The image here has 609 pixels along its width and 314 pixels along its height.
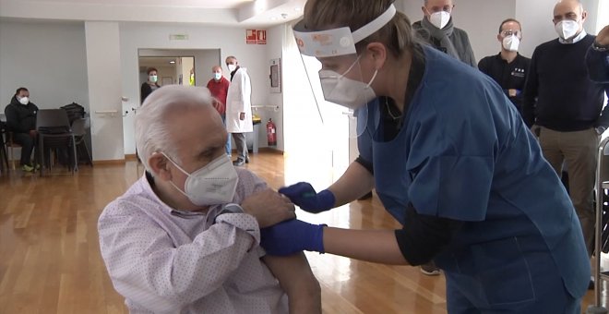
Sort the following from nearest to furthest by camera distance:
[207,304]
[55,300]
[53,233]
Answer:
[207,304] → [55,300] → [53,233]

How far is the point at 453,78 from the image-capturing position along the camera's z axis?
0.98 m

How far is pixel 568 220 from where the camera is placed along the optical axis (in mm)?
1089

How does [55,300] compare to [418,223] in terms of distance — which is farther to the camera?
[55,300]

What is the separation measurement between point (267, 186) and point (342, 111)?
11.0 inches

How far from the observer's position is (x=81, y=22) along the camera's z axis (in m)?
8.70

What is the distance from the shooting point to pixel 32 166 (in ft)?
25.7

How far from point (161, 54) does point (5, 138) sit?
3266 mm

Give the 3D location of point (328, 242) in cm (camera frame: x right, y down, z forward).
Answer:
(5, 16, 104)

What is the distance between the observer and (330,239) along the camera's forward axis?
1.04m

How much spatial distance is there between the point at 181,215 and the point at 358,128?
1.53 ft

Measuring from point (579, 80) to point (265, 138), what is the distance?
7.10 m

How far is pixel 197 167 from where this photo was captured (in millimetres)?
1262

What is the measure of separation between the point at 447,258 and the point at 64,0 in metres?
8.54

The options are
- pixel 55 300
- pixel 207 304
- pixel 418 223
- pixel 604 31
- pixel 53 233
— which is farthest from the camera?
pixel 53 233

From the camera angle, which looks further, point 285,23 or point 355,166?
point 285,23

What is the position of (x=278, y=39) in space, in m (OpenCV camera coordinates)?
(-0.45, -2.03, 9.35)

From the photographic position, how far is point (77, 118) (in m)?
8.30

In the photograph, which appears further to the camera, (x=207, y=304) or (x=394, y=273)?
(x=394, y=273)

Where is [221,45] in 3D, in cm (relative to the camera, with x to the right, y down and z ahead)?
(-147, -198, 962)

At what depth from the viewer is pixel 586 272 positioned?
44.3 inches

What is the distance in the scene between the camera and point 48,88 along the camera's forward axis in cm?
901

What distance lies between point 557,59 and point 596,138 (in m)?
0.55
